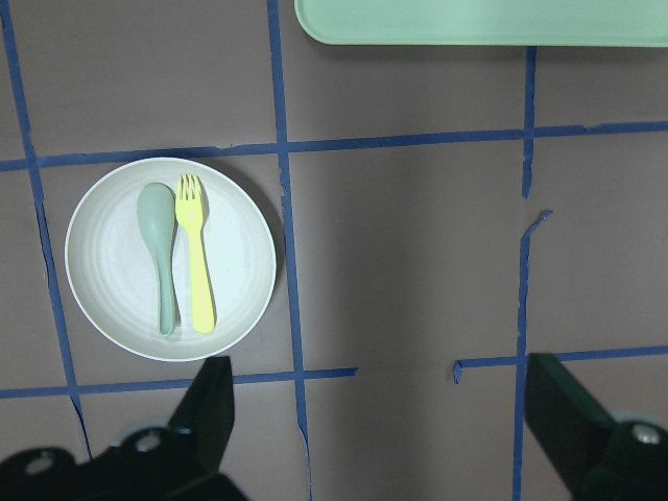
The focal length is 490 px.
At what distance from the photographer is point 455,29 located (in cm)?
44.1

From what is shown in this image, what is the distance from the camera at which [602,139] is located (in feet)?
1.551

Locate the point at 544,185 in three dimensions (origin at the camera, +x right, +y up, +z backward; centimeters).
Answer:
(19.8, 6.3, -48.1)

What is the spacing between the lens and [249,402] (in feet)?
1.710

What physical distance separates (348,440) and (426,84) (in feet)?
1.246

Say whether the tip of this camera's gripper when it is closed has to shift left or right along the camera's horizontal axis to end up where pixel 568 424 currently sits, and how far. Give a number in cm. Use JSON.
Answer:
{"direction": "right", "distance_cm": 4.2}

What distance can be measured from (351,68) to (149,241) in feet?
0.820

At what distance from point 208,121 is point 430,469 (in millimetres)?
439

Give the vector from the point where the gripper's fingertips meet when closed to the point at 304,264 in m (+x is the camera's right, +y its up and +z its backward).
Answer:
(-0.050, 0.023, -0.331)

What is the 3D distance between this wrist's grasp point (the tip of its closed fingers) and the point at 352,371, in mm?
367

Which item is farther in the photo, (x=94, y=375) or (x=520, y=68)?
(x=94, y=375)

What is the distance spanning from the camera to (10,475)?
3.52 inches

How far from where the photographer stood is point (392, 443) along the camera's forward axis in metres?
0.538

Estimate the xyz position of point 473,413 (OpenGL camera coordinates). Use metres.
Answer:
(0.143, -0.181, -0.535)

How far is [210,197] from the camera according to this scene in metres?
0.471

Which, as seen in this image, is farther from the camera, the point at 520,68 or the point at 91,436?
the point at 91,436

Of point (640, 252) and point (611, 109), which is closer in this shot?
point (611, 109)

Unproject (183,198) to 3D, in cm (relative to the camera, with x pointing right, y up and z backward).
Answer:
(-15.0, 4.7, -45.9)

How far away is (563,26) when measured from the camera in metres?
0.444

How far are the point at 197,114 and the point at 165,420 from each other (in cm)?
31.9

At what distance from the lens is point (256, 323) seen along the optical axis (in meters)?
0.480

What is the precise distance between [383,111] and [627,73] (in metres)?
0.234

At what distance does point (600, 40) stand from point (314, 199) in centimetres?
30.3

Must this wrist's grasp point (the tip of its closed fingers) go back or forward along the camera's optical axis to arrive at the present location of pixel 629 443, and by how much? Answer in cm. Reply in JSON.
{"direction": "back", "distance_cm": 6.3}

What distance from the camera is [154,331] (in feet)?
1.642
